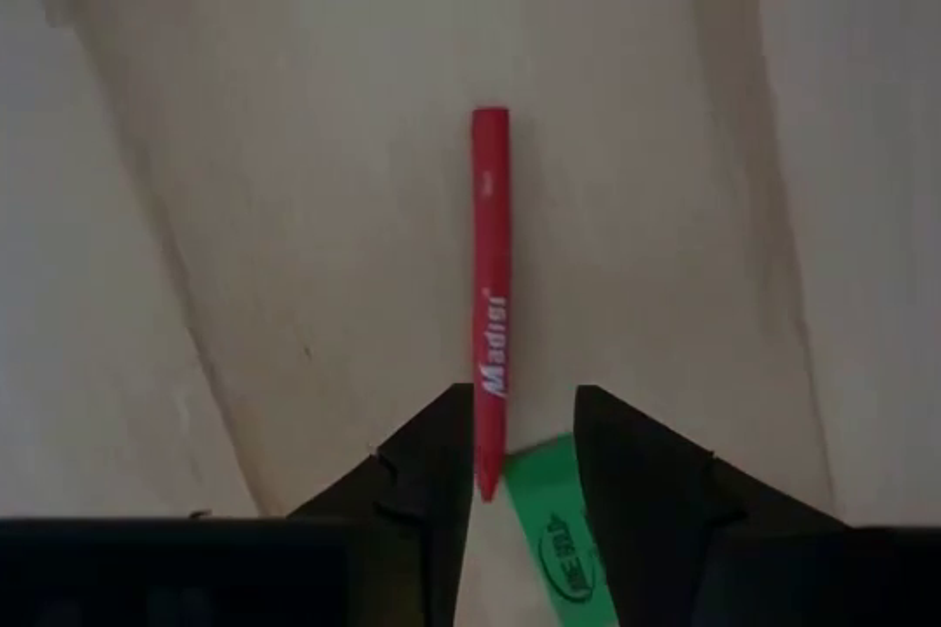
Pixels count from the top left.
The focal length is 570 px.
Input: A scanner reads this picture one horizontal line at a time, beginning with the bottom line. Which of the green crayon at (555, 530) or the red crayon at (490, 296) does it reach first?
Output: the green crayon
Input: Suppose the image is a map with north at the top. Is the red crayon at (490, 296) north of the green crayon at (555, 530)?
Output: yes
